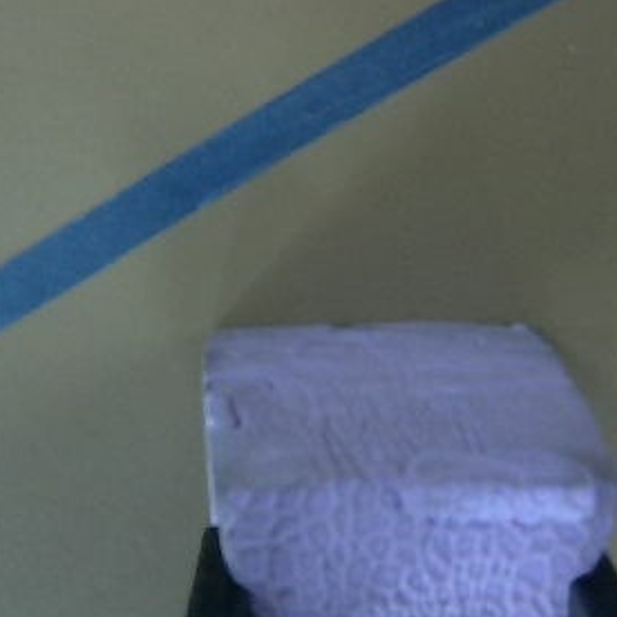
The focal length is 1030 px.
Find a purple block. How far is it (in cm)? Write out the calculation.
Location: (414, 488)
Opposite edges: (222, 535), (609, 535)
Span in the image = 609 - 222 = 387 px
Physical span ≈ 5.1 cm
Distance from the camera = focal length * physical span / span in the image = 1030 * 5.1 / 387 = 13.6 cm
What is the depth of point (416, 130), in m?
0.183
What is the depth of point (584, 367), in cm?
19.3
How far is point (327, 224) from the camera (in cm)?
18.5
